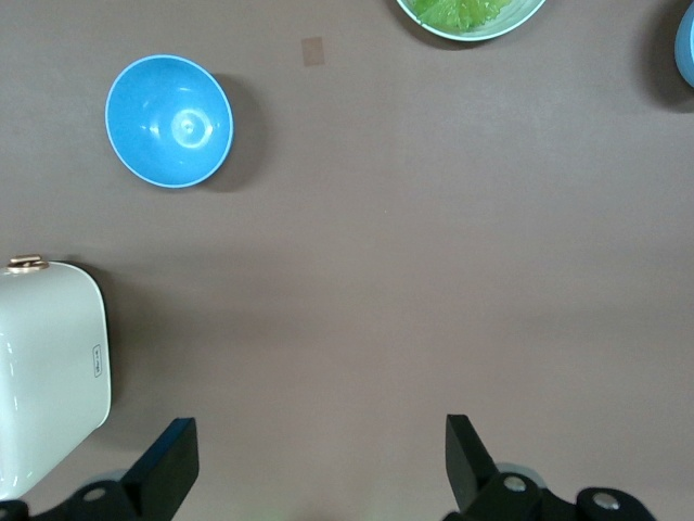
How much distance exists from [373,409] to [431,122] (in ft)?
1.232

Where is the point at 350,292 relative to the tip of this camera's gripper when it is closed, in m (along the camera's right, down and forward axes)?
(0.011, -0.028, 0.368)

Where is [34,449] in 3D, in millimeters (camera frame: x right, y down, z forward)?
(-325, 190, 428)

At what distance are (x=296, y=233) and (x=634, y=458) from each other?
56.2cm

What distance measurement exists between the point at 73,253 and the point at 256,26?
354 mm

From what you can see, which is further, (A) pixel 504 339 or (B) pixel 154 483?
(A) pixel 504 339

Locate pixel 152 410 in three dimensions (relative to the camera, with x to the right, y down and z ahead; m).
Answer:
(-0.270, 0.198, 0.569)

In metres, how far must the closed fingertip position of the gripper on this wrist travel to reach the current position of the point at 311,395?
0.416

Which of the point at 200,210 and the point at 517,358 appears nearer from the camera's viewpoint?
the point at 200,210

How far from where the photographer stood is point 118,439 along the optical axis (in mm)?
579

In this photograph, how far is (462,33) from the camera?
1.478 feet

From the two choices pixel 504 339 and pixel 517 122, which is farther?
pixel 504 339

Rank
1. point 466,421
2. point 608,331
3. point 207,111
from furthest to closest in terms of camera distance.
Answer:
point 608,331 → point 207,111 → point 466,421

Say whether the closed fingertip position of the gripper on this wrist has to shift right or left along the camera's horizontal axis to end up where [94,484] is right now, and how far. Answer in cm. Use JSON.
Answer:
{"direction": "left", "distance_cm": 5.4}

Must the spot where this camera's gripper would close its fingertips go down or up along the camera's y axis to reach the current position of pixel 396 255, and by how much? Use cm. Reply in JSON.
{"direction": "up", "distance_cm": 7.4}

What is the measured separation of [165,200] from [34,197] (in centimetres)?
16.0

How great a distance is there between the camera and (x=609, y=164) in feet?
1.636

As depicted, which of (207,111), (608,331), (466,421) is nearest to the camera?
(466,421)

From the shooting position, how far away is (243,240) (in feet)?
1.700

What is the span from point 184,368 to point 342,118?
0.378 meters

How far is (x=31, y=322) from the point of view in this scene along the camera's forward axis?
41.7cm

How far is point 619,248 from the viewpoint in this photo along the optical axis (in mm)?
520

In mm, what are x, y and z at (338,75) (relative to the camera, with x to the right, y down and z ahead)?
(-13, -216, 478)

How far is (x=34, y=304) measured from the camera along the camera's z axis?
0.429 m

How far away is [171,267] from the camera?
52.5 cm

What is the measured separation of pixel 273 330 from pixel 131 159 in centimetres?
25.9

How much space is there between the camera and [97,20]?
1.528 ft
